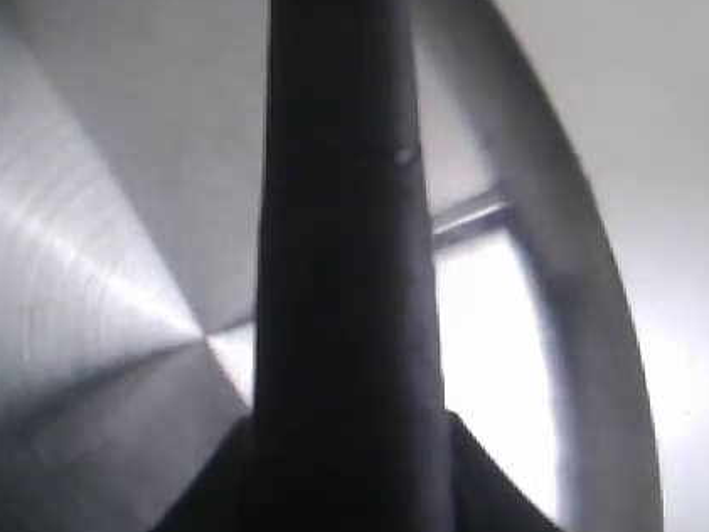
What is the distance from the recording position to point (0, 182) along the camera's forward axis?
0.129 meters

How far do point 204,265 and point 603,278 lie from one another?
0.129 meters

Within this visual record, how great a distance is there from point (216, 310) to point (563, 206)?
12.3cm

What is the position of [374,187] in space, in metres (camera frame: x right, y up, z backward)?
(0.002, 0.008, -0.087)

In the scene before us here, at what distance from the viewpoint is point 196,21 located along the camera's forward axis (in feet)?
0.547

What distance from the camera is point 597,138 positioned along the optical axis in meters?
0.285

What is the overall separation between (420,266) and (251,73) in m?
0.101

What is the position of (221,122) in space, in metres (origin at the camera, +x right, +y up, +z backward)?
(-0.027, 0.029, -0.165)

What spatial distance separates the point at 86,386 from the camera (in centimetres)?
13.0

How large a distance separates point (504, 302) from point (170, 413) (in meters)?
0.102

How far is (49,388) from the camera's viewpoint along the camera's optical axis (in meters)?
0.126

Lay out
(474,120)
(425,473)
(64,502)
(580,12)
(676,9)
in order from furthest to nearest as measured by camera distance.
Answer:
(676,9) > (580,12) > (474,120) > (64,502) > (425,473)

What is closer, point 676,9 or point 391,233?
point 391,233

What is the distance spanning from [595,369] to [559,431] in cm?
2.3

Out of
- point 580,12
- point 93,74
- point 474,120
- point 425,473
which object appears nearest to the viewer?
point 425,473

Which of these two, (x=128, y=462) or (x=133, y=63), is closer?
(x=128, y=462)

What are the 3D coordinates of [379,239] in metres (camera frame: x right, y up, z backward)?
(0.003, 0.003, -0.085)

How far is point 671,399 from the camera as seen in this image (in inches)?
10.63

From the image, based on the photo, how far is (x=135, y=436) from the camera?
134 mm

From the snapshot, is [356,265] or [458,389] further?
[458,389]

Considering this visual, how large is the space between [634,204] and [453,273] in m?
0.116

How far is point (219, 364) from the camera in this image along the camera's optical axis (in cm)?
14.9

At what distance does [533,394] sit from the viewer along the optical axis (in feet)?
0.687
